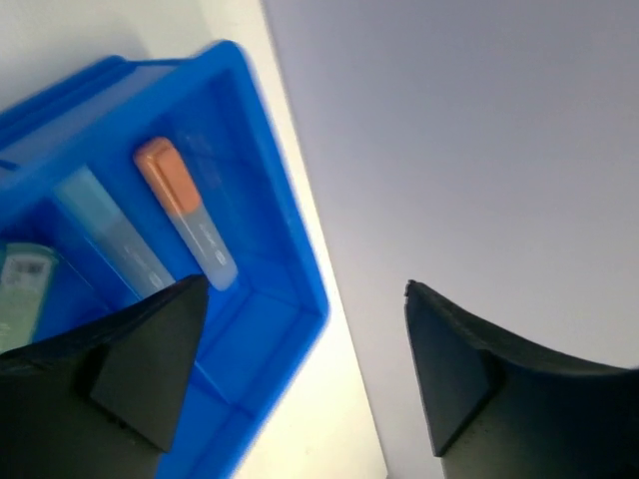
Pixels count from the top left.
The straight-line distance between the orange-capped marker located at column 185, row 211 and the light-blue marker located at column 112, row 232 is 4.8 cm.
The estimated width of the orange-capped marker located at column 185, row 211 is 2.1 cm.
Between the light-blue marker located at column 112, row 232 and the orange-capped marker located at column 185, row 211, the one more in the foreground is the light-blue marker.
